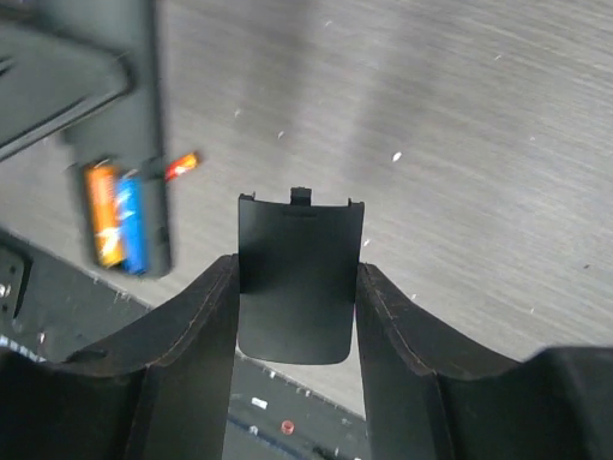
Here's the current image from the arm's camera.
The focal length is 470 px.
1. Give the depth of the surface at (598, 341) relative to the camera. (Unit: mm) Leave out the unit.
302
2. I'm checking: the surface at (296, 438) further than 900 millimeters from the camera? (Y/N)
N
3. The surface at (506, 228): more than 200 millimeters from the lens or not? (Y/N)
Y
